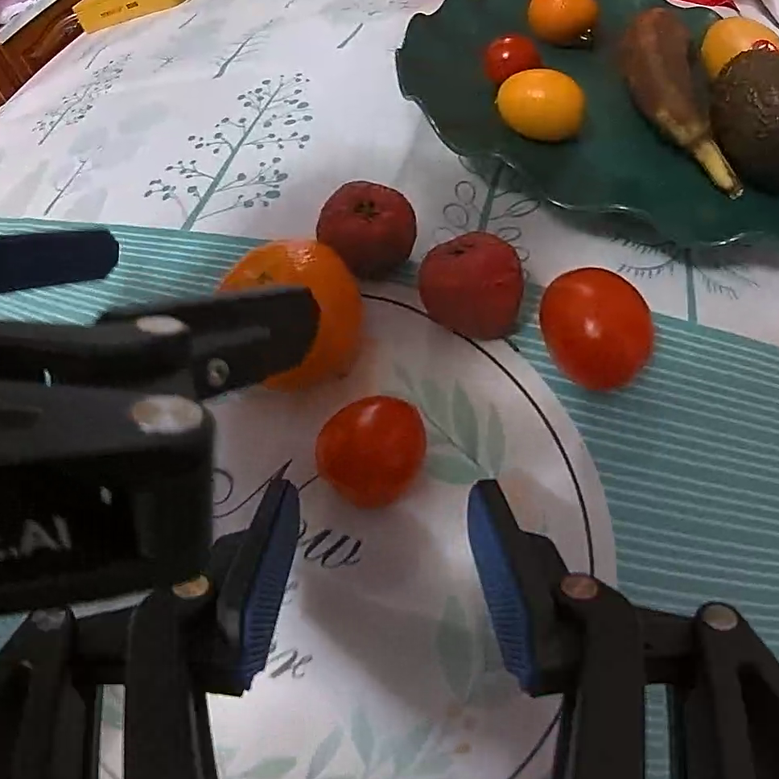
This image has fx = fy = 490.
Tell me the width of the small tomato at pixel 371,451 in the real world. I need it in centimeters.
2.9 cm
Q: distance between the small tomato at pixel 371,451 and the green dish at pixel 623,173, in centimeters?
15.0 cm
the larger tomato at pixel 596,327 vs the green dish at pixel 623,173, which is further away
the green dish
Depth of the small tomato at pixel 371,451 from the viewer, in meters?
0.120 m
